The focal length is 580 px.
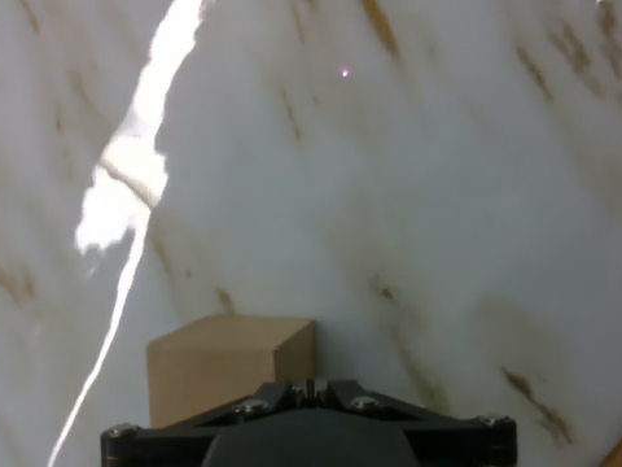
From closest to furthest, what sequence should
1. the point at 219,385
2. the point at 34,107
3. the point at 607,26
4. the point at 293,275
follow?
the point at 219,385, the point at 607,26, the point at 293,275, the point at 34,107

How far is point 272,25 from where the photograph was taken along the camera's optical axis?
293 mm

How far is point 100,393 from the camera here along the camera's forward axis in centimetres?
33.5

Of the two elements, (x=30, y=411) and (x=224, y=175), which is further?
(x=30, y=411)

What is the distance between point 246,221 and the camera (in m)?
0.30

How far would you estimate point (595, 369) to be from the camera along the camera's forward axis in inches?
10.51

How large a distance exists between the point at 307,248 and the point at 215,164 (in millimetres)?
66

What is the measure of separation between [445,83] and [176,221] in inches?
6.09

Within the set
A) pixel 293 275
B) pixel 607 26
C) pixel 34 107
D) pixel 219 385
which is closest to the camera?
pixel 219 385

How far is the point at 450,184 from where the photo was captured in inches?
10.91

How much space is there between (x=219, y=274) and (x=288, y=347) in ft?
0.25

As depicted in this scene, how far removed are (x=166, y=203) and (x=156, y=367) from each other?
10.2 cm

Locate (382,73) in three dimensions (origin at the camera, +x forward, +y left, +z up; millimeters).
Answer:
(281, -35, 77)

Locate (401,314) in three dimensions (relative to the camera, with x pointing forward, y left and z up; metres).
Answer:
(0.288, -0.044, -0.040)

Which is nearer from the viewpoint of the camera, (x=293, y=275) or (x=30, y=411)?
(x=293, y=275)

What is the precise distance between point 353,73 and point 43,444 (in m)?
0.28

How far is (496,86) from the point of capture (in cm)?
26.9

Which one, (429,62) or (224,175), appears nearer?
(429,62)

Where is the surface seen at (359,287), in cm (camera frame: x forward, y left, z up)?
(29.2, -2.4, -2.7)

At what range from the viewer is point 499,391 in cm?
27.9

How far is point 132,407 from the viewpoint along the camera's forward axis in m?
0.33

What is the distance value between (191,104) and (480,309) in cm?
17.9

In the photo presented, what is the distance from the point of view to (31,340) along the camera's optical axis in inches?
13.55
